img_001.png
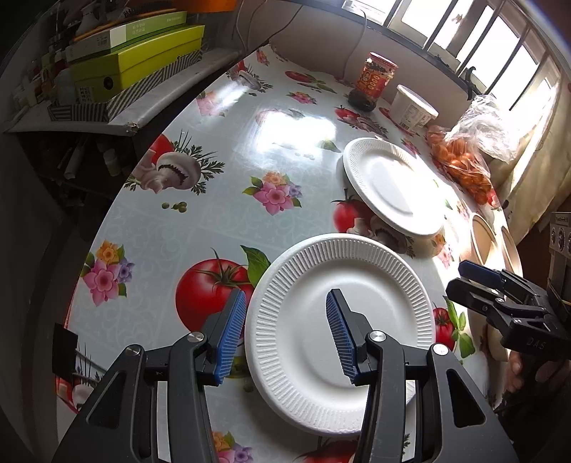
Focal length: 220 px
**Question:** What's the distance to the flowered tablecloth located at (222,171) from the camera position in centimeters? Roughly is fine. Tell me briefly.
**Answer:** Roughly 22 centimetres.

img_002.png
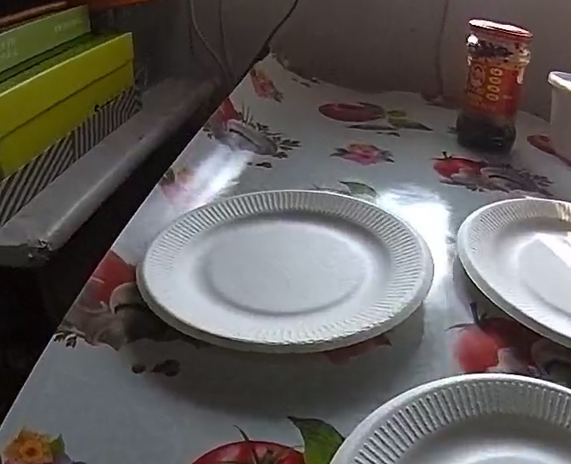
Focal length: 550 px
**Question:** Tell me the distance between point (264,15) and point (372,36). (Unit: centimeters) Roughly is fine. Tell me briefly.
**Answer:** Straight line: 15 centimetres.

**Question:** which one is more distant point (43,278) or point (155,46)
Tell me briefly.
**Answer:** The farther one is point (155,46).

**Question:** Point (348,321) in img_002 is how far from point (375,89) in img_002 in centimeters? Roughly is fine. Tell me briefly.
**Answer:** The distance is about 53 centimetres.

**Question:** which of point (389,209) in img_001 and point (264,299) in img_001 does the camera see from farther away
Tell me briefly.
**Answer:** point (389,209) in img_001

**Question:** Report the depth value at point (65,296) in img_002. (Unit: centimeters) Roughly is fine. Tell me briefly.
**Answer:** Its depth is about 45 centimetres.

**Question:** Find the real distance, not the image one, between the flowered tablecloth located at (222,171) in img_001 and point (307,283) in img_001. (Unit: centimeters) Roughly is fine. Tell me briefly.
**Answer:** About 14 centimetres apart.

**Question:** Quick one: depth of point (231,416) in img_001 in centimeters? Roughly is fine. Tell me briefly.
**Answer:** About 12 centimetres.

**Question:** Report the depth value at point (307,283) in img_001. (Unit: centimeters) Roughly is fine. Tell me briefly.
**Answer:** Estimated at 18 centimetres.

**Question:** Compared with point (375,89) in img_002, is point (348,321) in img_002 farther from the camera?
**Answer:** Nope

